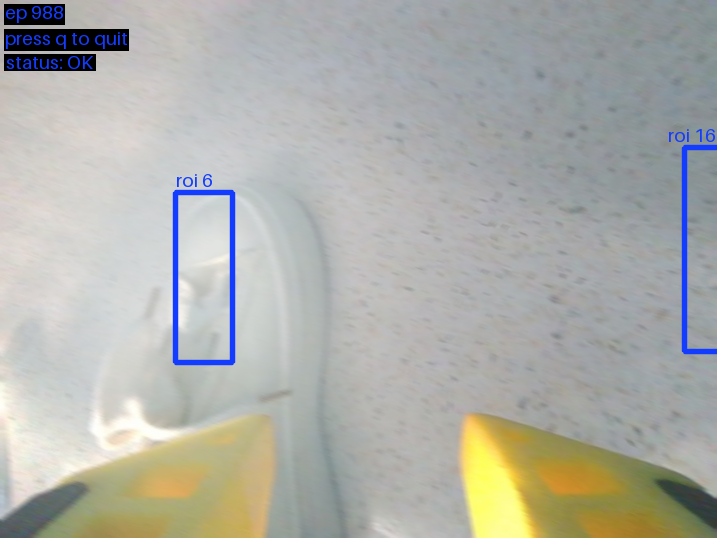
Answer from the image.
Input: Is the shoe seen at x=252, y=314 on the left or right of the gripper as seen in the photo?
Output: left
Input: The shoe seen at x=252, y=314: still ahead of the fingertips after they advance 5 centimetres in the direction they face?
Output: yes
